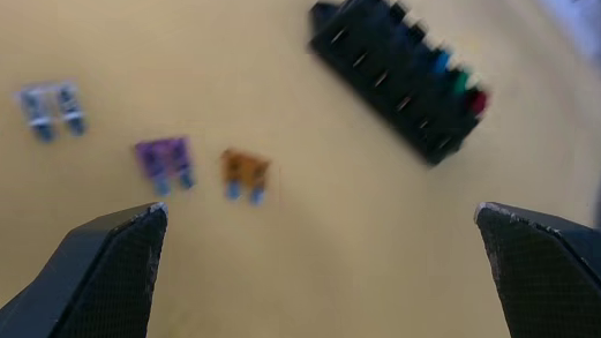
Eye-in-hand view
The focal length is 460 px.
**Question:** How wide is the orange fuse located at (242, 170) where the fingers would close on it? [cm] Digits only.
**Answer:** 1.8

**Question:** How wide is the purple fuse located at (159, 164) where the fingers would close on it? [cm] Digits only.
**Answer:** 1.7

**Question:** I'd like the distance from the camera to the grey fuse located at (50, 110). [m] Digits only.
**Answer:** 0.151

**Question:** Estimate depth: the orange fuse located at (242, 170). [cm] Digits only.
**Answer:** 18.0

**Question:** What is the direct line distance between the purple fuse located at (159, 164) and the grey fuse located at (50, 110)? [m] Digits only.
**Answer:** 0.040

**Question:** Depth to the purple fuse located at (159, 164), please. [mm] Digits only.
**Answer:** 160

